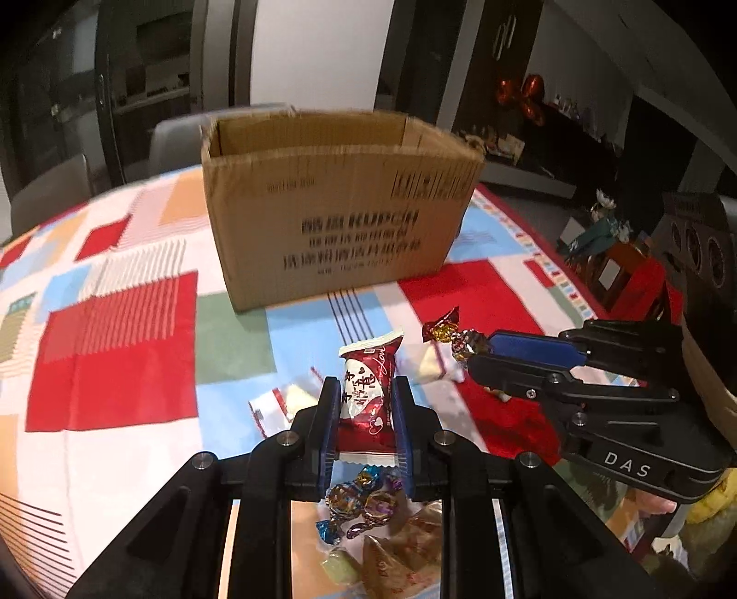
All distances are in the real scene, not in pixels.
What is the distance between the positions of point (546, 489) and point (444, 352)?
0.20 metres

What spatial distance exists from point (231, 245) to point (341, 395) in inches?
5.56

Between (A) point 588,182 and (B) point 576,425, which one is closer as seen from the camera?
(B) point 576,425

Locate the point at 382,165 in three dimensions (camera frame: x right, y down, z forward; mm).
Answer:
(12, -106, 182)

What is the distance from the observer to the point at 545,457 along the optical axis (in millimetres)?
196

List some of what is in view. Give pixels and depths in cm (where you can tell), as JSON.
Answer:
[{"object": "bench", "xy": [114, 350]}, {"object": "red packet", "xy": [368, 391], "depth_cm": 11.4}, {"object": "box", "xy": [340, 202], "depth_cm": 19.7}]

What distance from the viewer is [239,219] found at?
0.17 metres

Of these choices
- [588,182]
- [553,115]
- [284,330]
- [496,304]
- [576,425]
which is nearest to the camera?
[576,425]

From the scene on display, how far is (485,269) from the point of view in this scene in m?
0.35

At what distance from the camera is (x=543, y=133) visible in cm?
205.7

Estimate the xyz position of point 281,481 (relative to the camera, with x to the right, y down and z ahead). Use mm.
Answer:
(-22, 44, 62)

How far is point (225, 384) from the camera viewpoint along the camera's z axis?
0.20 m

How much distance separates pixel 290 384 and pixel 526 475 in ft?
0.60

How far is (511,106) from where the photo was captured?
5.884 feet

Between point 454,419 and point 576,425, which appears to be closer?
point 576,425

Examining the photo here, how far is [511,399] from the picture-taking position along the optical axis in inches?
9.17

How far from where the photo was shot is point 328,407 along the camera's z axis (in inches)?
3.78

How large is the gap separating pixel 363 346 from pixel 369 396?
0.02 m
